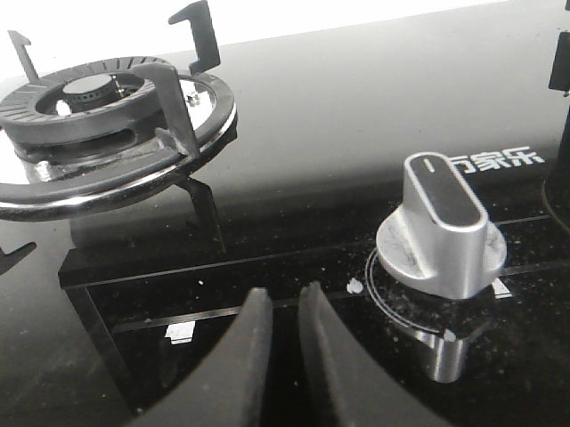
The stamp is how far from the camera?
not in this picture
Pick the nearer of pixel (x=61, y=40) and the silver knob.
the silver knob
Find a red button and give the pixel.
no red button in view
